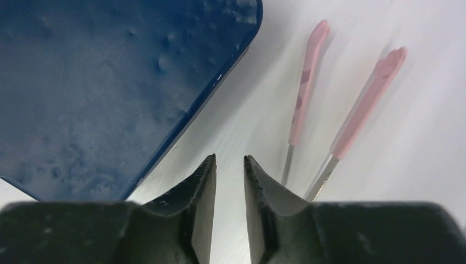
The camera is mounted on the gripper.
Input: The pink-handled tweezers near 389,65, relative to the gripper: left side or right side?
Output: right
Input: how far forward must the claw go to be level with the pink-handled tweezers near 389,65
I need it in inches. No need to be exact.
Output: 3 inches
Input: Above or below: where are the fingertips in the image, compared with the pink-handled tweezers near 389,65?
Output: below
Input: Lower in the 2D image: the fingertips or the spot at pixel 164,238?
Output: the spot at pixel 164,238
